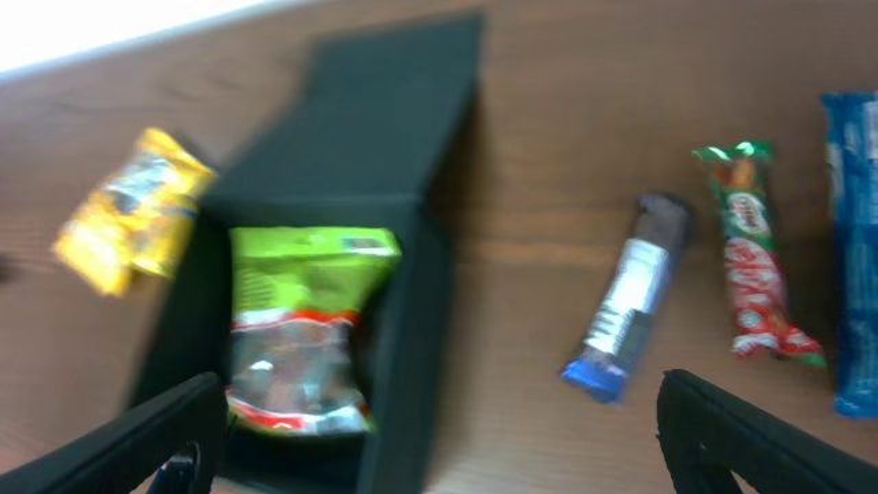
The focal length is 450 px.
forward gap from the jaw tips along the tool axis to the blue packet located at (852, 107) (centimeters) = 19.2
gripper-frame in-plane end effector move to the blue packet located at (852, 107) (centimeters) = right 23.8; up 3.8
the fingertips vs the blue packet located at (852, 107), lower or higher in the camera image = lower
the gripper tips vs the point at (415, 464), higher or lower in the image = higher
